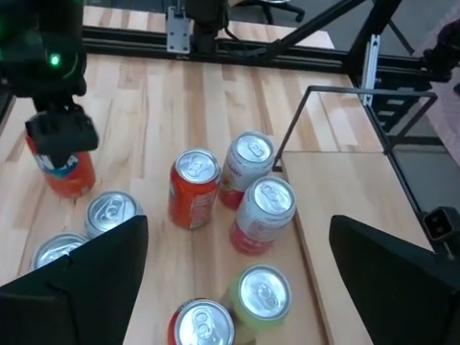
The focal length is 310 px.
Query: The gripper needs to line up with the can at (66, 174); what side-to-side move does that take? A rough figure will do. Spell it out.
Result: twenty-one centimetres left
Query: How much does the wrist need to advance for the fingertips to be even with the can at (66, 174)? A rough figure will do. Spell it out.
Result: thirty centimetres
